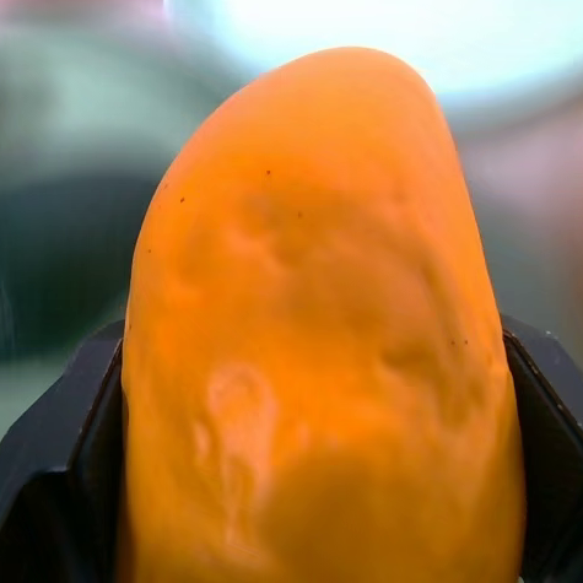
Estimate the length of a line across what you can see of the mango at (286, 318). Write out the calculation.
Real span ≈ 5.3 cm
Edge pixels: (126, 322), (497, 313)
Span in the image = sqrt((497 - 126)^2 + (322 - 313)^2) = 371 px
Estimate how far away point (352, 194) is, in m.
0.060
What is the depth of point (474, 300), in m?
0.064
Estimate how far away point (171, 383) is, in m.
0.060
